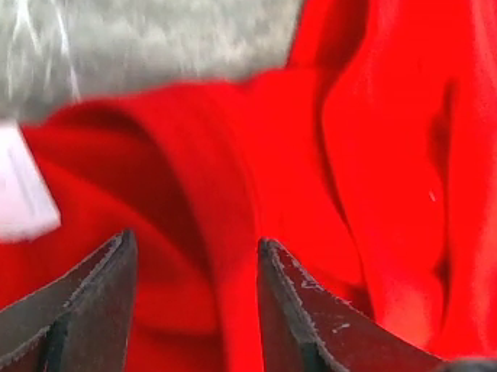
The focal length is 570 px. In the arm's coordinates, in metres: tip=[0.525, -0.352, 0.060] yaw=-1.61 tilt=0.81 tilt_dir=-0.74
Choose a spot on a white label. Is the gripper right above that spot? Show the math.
White label: pixel (19, 200)
Spot straight below the gripper: (178, 237)
Gap right in the picture ≈ -0.042 m
Gap up in the picture ≈ 0.018 m
Picture right, in the arm's axes = (cos(yaw), sin(yaw)) = (cos(-1.61), sin(-1.61)) = (-0.039, -0.999)
Picture up, in the arm's axes = (-sin(yaw), cos(yaw)) = (0.999, -0.039)
Move = gap right × picture right + gap up × picture up = -0.042 × (-0.039, -0.999) + 0.018 × (0.999, -0.039) = (0.020, 0.041) m
Goal = tip + move = (0.525, -0.352) + (0.020, 0.041) = (0.545, -0.311) m
Length of the move = √(0.020² + 0.041²) = 0.046 m
Lined up (within 0.02 m)? 0.046 ≥ 0.02, so no
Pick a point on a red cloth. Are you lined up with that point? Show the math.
Red cloth: pixel (428, 152)
Spot straight below the gripper: (178, 237)
Gap right in the picture ≈ 0.109 m
Gap up in the picture ≈ 0.009 m
Picture right, in the arm's axes = (cos(yaw), sin(yaw)) = (cos(-1.61), sin(-1.61)) = (-0.039, -0.999)
Picture up, in the arm's axes = (-sin(yaw), cos(yaw)) = (0.999, -0.039)
Move = gap right × picture right + gap up × picture up = 0.109 × (-0.039, -0.999) + 0.009 × (0.999, -0.039) = (0.005, -0.109) m
Goal = tip + move = (0.525, -0.352) + (0.005, -0.109) = (0.530, -0.461) m
Length of the move = √(0.005² + (-0.109)²) = 0.109 m
Lined up (within 0.02 m)? 0.109 ≥ 0.02, so no
